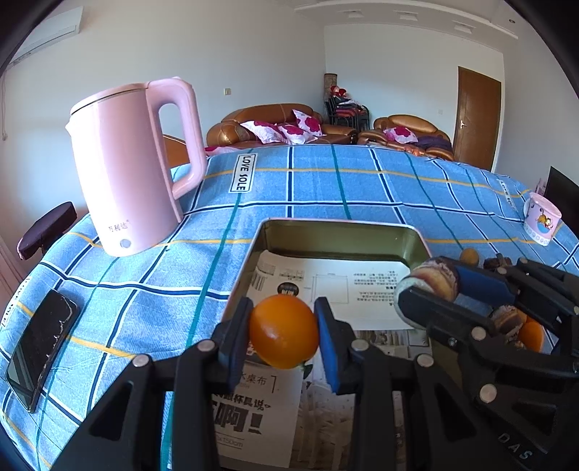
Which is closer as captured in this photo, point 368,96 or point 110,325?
point 110,325

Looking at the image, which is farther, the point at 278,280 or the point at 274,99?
the point at 274,99

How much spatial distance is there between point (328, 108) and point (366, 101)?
2.565ft

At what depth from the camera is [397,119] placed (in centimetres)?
286.5

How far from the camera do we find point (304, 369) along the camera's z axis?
0.134 metres

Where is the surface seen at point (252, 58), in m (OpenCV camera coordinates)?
(-0.405, -2.486, 2.095)

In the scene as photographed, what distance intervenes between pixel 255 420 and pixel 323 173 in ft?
1.109

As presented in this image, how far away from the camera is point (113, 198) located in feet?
0.673

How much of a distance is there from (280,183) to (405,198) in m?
0.198

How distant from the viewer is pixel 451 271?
95mm

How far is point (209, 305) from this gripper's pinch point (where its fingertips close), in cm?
8.3

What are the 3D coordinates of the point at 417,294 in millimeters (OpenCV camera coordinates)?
(63, 22, 89)

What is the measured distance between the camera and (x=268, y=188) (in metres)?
0.326

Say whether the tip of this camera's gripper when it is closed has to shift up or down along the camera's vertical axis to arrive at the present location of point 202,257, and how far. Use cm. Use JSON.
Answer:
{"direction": "up", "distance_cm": 2.4}

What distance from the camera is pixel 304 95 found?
3.091m

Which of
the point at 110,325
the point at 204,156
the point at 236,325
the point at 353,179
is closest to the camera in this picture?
the point at 236,325

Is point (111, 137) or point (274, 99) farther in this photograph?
point (274, 99)

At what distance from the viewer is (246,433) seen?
96mm

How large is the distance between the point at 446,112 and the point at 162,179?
170.91 inches

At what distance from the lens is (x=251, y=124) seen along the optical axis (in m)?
2.052

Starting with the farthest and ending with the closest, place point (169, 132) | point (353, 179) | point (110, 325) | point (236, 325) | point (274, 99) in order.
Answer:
point (274, 99) > point (169, 132) > point (353, 179) > point (110, 325) > point (236, 325)

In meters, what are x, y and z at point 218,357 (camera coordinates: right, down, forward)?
(-0.024, 0.041, 0.073)

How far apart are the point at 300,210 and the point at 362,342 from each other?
235 millimetres

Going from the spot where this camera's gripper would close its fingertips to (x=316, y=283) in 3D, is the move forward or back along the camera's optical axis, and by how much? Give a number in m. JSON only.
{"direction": "forward", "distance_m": 0.067}

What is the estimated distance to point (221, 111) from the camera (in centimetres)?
217.4

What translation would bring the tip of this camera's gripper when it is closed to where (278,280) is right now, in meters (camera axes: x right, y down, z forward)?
(-0.004, -0.005, 0.070)

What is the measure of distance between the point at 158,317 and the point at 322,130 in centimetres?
337.6
